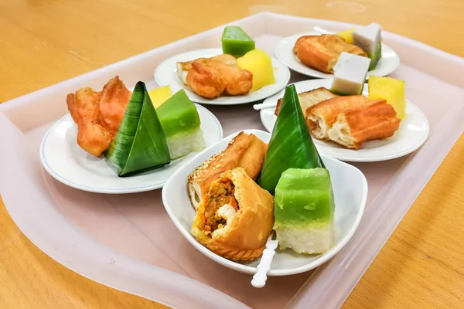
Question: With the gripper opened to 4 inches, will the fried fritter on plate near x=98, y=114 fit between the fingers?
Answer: yes

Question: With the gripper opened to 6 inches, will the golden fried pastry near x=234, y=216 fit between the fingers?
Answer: yes

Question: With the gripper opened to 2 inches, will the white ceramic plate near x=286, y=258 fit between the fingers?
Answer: no

